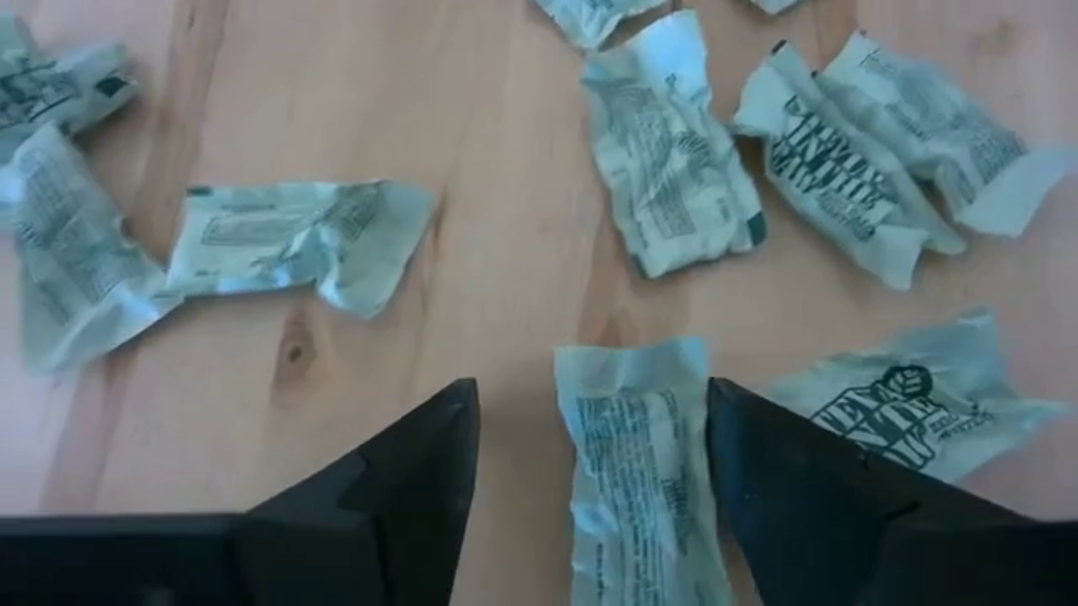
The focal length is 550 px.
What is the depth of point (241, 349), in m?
0.117
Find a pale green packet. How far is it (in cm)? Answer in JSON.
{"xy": [896, 95], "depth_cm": 12.0}
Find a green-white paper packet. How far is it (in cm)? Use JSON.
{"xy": [683, 191], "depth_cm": 11.9}
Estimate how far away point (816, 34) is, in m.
0.133
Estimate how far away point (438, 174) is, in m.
0.127
